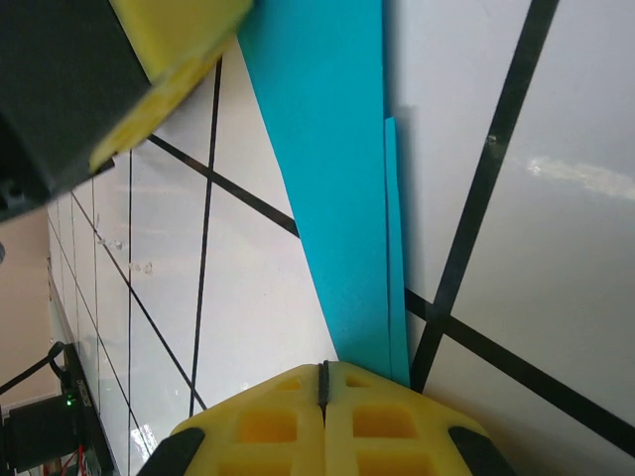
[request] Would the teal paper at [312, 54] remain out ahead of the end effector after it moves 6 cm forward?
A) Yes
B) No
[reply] B
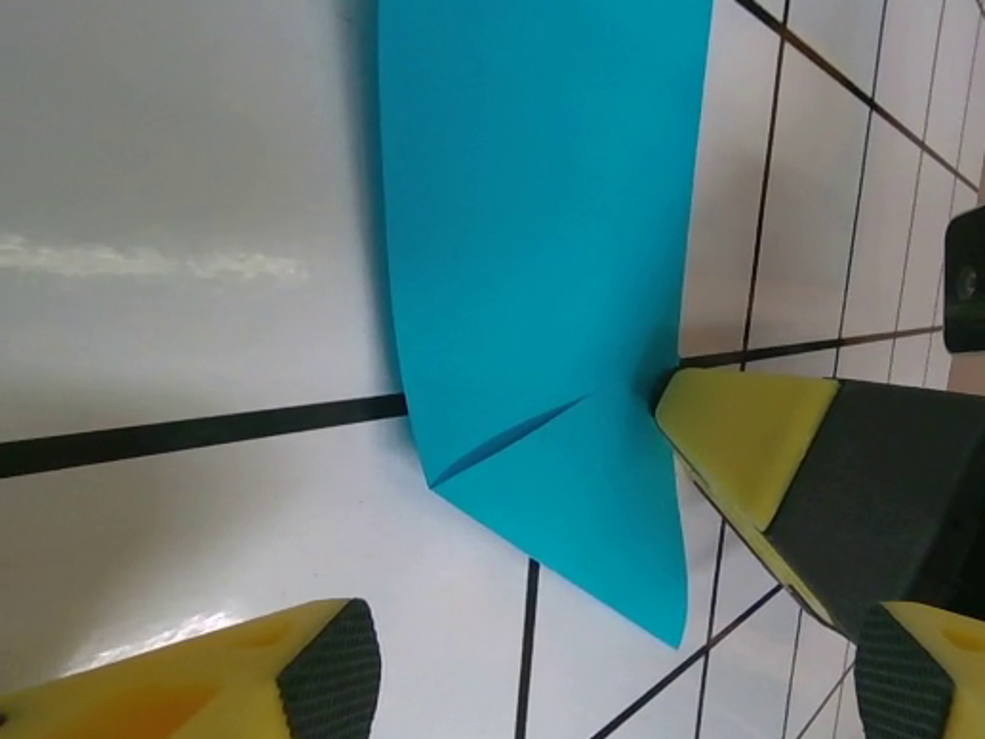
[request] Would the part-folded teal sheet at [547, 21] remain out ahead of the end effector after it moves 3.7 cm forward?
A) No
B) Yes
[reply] B
